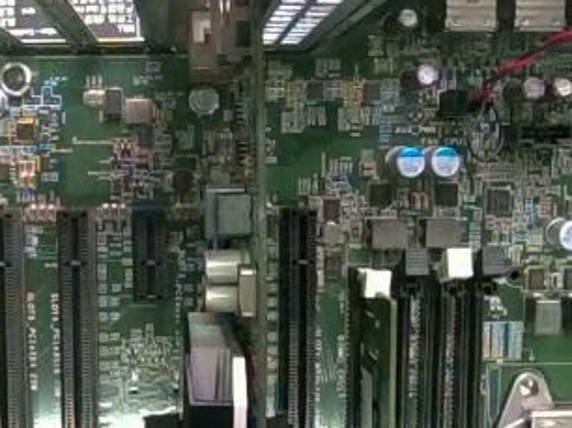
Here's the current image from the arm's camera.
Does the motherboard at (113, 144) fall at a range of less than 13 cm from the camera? nope
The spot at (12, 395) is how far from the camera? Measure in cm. 20.1 cm
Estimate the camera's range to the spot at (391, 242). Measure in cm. 21.1 cm
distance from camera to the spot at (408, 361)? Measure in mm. 216 mm
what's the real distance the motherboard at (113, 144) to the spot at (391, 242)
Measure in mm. 82 mm
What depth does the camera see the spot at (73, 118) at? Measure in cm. 19.9 cm
